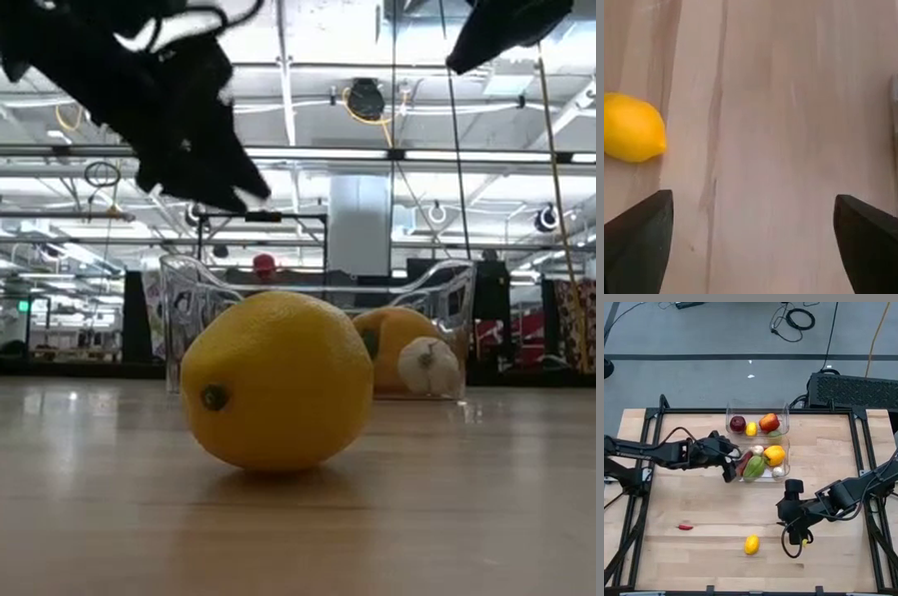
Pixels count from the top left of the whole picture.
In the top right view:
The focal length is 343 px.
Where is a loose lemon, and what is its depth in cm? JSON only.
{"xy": [626, 127], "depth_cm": 25.3}
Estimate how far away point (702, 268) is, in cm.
27.2
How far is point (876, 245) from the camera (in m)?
0.08
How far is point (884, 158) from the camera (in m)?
0.32
